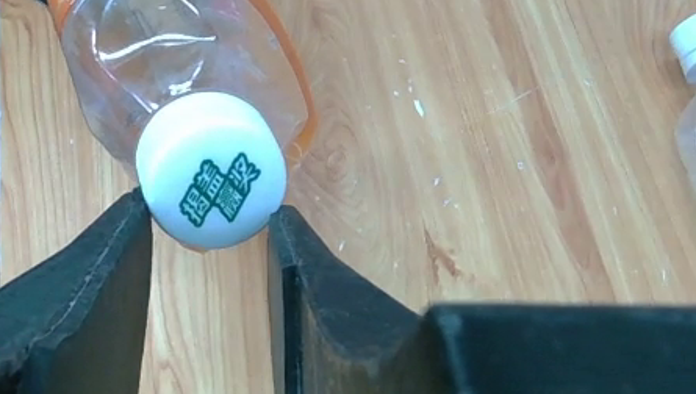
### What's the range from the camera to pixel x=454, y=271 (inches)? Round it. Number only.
12

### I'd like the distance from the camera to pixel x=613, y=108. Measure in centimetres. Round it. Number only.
34

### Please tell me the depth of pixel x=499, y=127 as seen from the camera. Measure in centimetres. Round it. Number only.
34

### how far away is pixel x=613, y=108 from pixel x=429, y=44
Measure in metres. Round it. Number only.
0.09

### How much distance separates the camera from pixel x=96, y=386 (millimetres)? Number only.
101

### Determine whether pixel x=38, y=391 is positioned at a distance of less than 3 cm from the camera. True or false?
false

